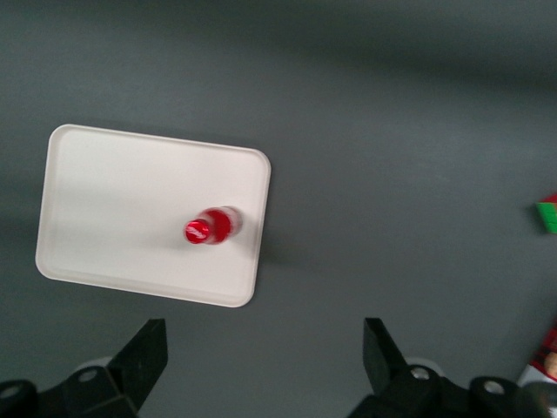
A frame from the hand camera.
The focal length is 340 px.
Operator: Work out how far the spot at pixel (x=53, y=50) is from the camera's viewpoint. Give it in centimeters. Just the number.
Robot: 55.5
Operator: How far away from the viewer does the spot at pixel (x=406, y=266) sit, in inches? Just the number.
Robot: 22.0
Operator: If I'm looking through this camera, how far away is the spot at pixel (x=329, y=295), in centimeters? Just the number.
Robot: 56.3
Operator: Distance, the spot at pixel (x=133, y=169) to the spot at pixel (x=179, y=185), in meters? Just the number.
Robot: 0.083
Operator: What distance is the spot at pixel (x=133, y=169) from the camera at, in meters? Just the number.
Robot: 0.558
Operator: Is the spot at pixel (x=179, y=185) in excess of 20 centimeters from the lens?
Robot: Yes.
